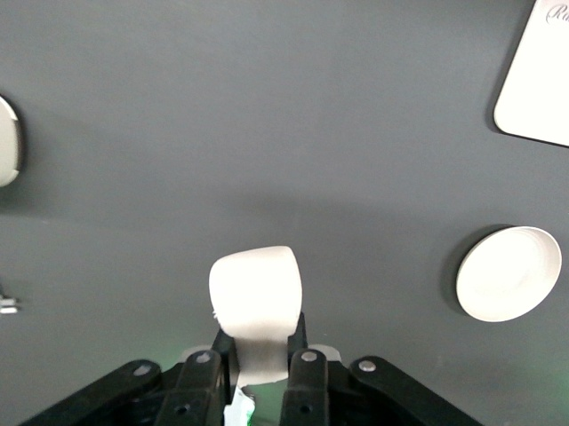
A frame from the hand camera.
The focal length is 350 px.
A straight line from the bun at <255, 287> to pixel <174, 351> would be 56.8 centimetres long.
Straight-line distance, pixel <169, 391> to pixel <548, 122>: 66.9 centimetres.
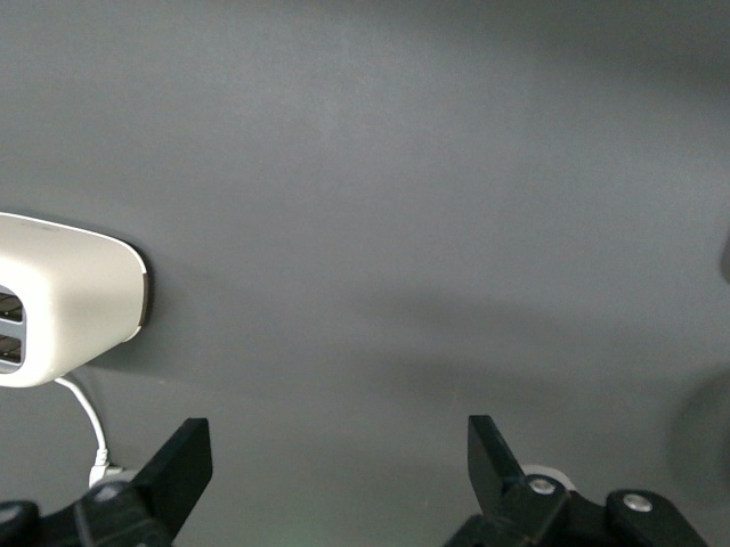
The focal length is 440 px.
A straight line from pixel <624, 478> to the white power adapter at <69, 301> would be 67.6 centimetres long.
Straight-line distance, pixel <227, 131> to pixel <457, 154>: 26.4 centimetres.
